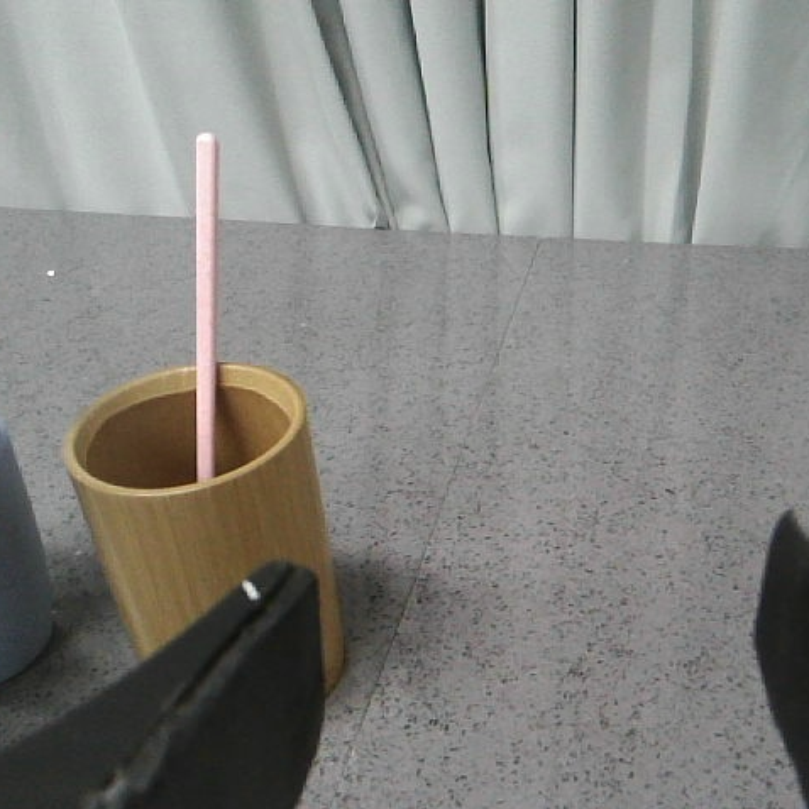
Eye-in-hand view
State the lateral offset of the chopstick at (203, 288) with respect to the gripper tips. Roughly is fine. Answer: Left: 119 mm
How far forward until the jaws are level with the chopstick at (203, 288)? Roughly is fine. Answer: 200 mm
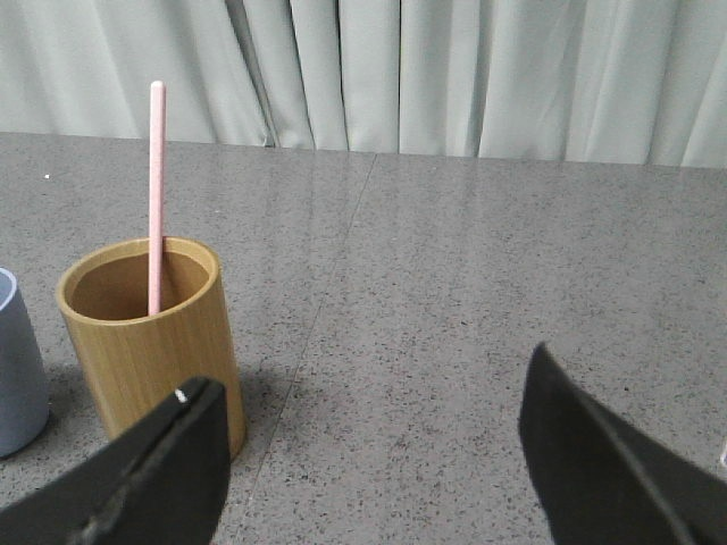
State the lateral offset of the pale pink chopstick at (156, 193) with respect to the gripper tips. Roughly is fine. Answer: Left: 118 mm
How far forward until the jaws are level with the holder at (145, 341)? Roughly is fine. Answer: 144 mm
